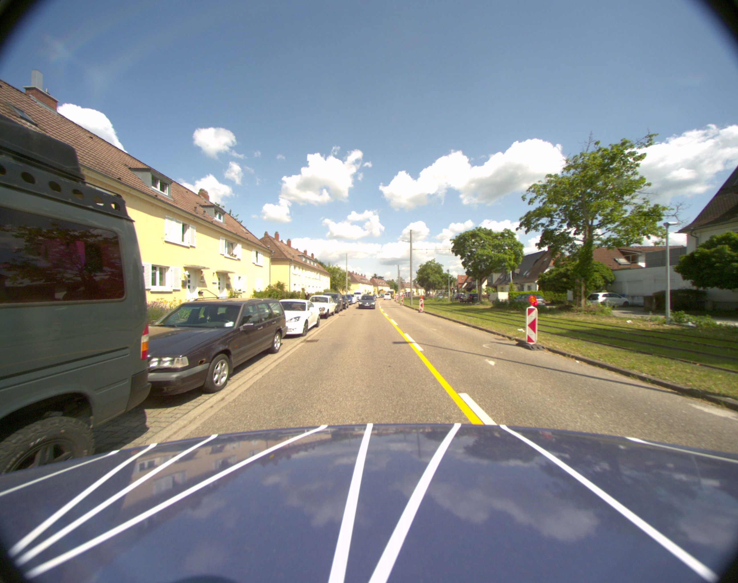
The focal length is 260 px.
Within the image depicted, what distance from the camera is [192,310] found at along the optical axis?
16.9ft

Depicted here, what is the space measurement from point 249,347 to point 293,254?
4058 cm

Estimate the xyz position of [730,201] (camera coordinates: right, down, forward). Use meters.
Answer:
(28.37, -7.30, 20.40)

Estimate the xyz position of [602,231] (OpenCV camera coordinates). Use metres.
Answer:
(15.15, -4.13, 16.90)

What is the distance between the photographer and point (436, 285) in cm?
6749

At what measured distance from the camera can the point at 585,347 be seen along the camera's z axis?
960 centimetres

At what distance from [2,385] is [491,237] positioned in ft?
126

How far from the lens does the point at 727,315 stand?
61.8ft

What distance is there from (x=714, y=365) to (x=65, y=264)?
1299 cm

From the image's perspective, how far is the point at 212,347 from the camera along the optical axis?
13.7ft

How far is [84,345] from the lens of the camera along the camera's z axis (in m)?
2.03

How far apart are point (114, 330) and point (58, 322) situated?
0.37m

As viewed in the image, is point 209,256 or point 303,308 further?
point 209,256

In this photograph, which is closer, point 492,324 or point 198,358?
point 198,358

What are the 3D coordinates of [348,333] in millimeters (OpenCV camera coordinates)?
(-925, 1671, 11133)

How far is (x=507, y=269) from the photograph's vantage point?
30678 millimetres

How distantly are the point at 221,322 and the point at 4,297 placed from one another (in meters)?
5.16

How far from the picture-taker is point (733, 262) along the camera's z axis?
15756 millimetres

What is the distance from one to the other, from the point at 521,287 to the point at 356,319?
44868 millimetres

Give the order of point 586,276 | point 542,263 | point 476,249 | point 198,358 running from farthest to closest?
point 542,263
point 476,249
point 586,276
point 198,358

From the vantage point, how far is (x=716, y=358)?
7644 mm

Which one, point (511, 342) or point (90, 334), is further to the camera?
point (511, 342)

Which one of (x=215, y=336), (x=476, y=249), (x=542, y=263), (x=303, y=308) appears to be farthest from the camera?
(x=542, y=263)
